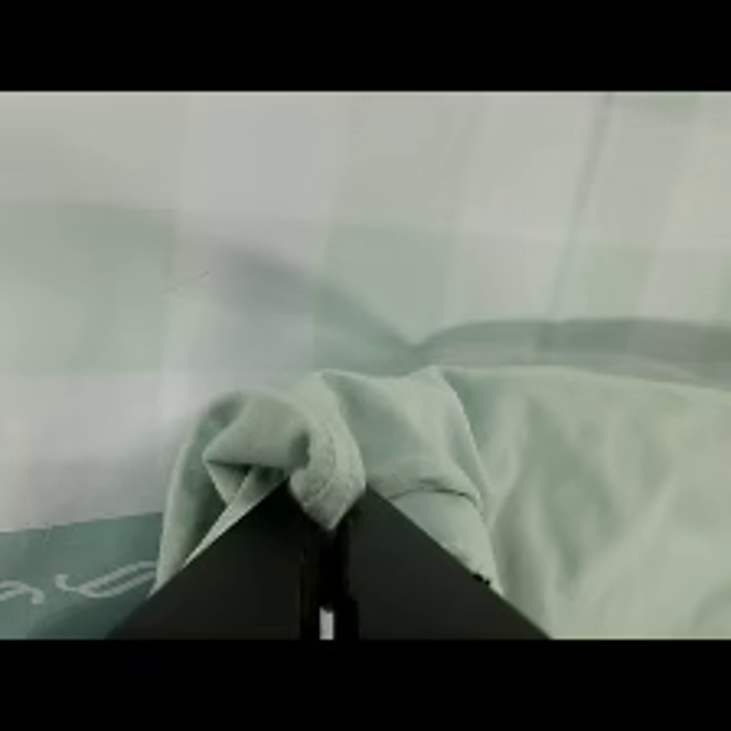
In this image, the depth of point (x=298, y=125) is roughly 0.185 metres.
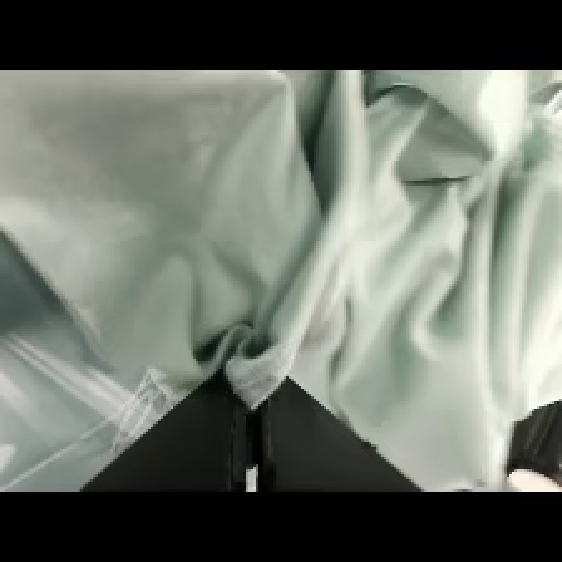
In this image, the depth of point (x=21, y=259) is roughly 0.136 metres.
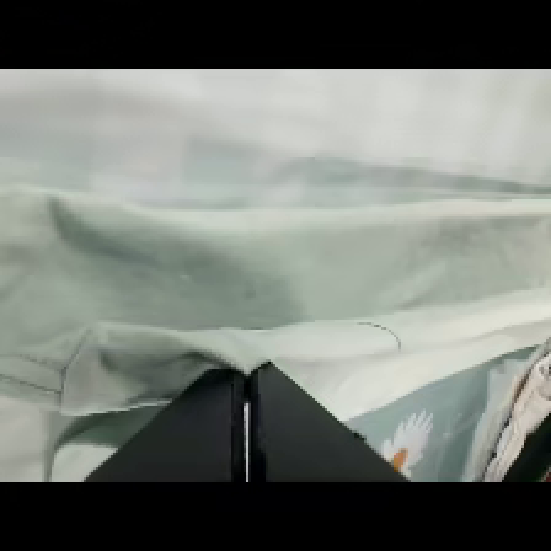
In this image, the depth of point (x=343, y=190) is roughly 0.308 metres.
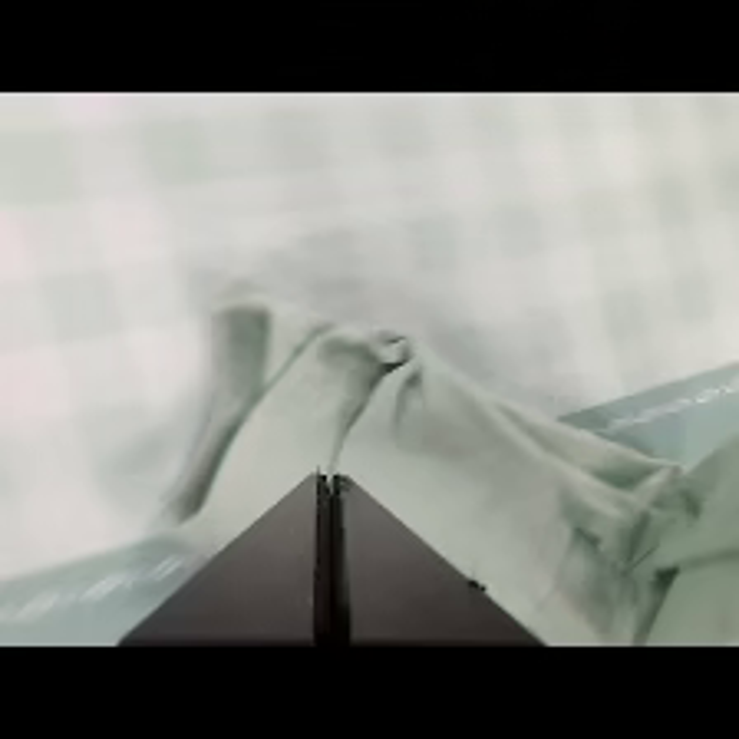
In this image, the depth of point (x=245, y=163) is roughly 0.467 metres.
